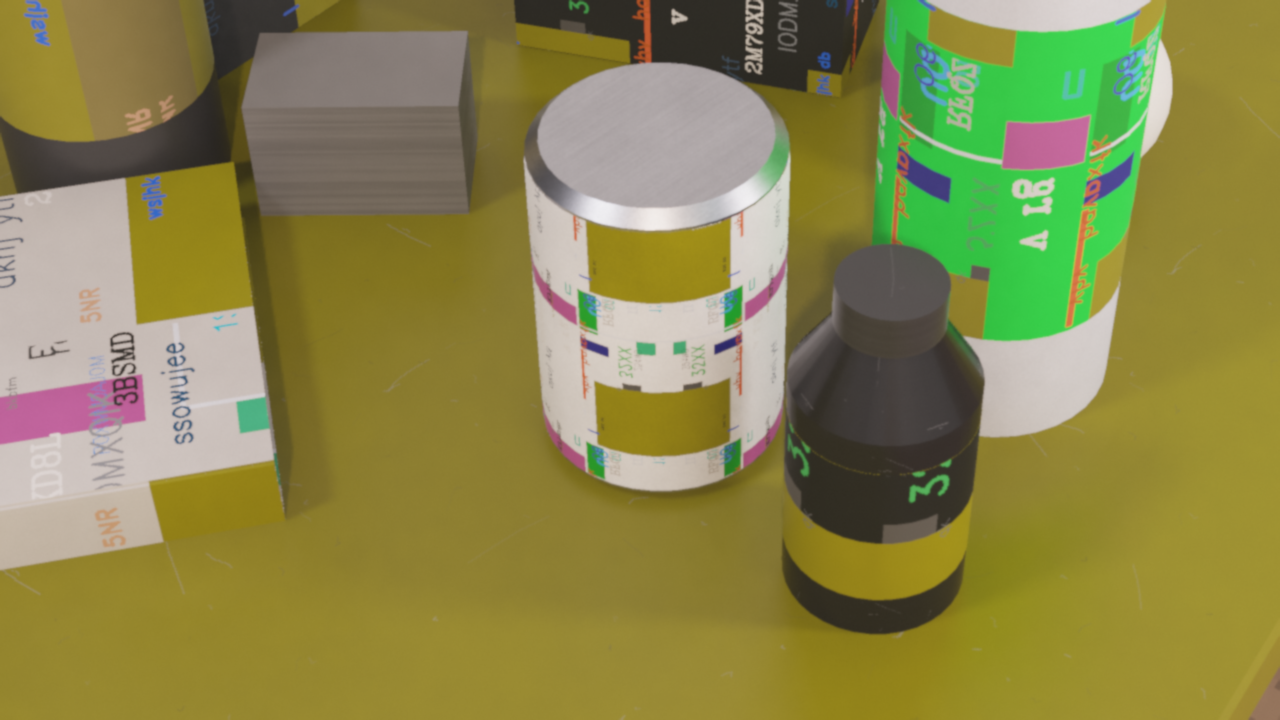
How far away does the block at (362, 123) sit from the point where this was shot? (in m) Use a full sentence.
The photo places the block at (362, 123) at a depth of 0.743 m.
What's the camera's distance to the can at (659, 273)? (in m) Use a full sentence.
The can at (659, 273) lies at roughly 0.606 m from the camera.
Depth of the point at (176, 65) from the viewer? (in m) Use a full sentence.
The depth at the point at (176, 65) is 0.738 m.
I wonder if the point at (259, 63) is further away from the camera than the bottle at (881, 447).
yes
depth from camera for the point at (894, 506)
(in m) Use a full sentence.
The camera sees the point at (894, 506) at a depth of 0.593 m.
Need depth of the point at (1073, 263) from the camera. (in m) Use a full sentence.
From where the picture was taken, the point at (1073, 263) is about 0.641 m away.
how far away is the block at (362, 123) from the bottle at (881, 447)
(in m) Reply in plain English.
Straight-line distance, the bottle at (881, 447) to the block at (362, 123): 0.248 m.
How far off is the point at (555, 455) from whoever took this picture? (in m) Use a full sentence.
Looking through the camera, the point at (555, 455) is about 0.684 m away.
